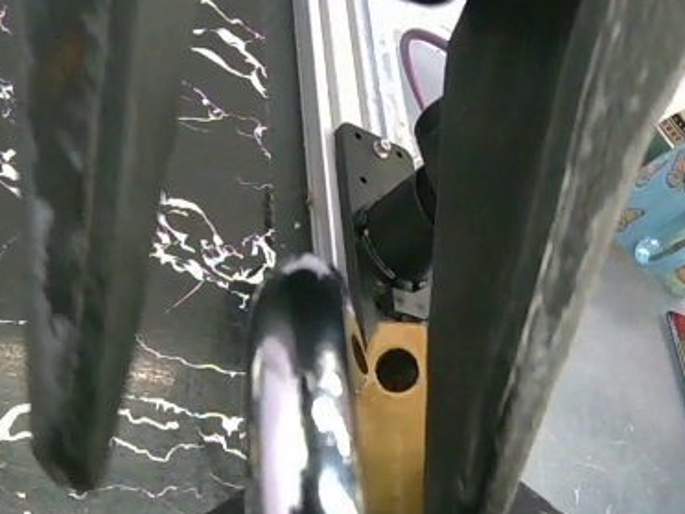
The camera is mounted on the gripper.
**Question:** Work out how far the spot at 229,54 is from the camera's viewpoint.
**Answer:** ~513 mm

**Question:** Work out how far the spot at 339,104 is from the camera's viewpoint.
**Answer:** ~561 mm

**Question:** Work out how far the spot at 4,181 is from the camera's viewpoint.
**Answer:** ~365 mm

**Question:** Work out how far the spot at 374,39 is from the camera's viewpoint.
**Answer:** ~637 mm

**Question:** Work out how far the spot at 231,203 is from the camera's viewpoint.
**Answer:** ~447 mm

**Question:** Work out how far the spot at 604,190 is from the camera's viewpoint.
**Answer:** ~61 mm

